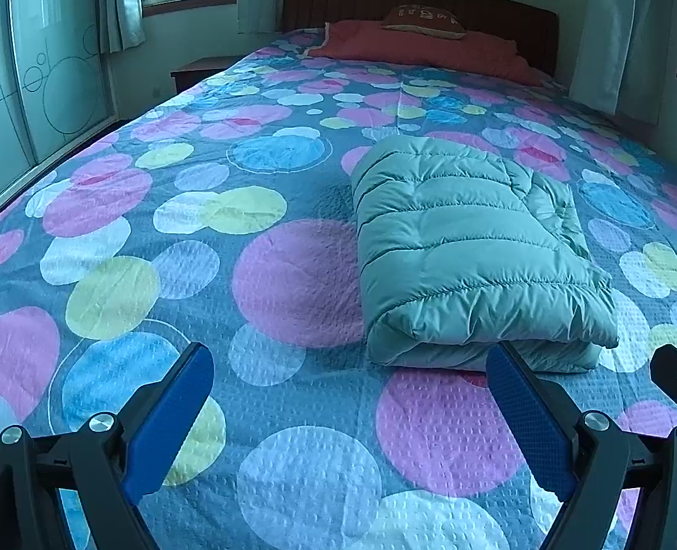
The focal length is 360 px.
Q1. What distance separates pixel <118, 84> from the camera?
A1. roughly 1.89 m

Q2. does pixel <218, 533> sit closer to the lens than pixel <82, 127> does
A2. yes

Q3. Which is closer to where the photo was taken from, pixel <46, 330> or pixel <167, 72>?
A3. pixel <46, 330>

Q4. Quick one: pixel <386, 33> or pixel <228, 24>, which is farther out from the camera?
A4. pixel <228, 24>

